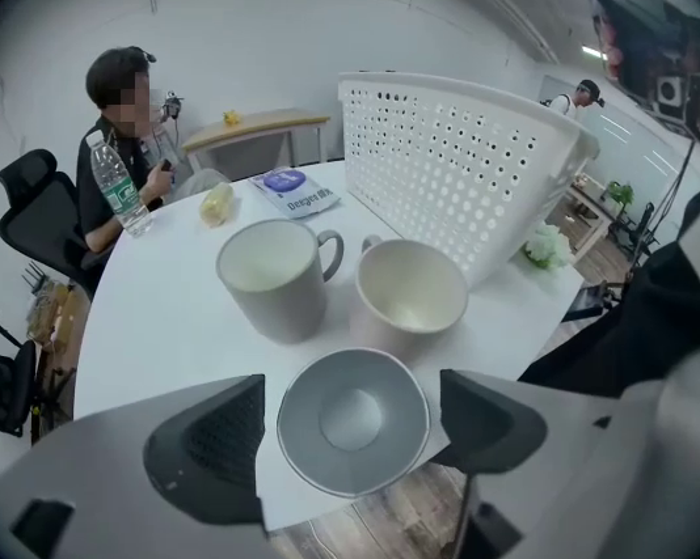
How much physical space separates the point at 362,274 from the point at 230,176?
2521 mm

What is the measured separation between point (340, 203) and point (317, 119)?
1.264m

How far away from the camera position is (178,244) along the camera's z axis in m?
0.285

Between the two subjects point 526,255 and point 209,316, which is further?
point 526,255

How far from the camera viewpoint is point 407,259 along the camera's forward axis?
170 mm

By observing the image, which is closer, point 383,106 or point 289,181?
point 383,106

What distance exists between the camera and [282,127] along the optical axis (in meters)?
1.086

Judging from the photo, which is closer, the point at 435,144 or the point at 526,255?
the point at 435,144

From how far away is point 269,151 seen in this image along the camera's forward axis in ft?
6.338

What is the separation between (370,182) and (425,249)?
0.202 metres

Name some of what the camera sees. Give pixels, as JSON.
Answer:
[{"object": "round grey cup", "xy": [354, 420]}]

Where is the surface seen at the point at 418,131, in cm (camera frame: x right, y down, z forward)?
(7.5, -16.3, 18.1)

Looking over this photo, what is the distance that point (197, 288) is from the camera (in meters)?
0.231

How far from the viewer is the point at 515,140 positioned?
4.19 inches

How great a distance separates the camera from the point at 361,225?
12.48 inches

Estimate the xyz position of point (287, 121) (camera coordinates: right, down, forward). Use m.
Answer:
(-0.417, -1.052, 1.081)

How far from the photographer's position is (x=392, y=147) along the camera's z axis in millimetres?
226

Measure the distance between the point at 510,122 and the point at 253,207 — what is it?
1.298 feet
